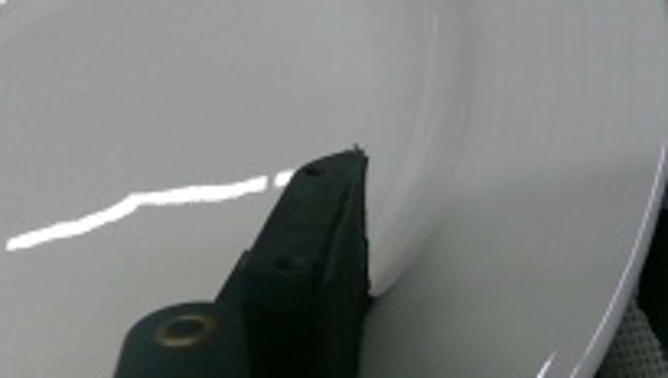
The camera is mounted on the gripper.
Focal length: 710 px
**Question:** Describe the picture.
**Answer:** A close-up shows a black gripper finger in front of a glossy, pale, rounded dish with a bright streak of reflected light.

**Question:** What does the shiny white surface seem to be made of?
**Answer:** It seems to be made of glazed ceramic or smooth plastic.

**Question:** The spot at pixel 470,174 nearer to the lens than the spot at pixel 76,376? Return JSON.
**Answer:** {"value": true}

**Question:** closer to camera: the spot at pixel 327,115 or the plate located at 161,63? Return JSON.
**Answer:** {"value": "spot at pixel 327,115"}

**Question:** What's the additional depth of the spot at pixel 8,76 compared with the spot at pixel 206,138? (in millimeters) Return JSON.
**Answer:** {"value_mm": 28}

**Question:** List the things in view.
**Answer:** Black gripper finger, pale glossy dish, textured surface at the edge

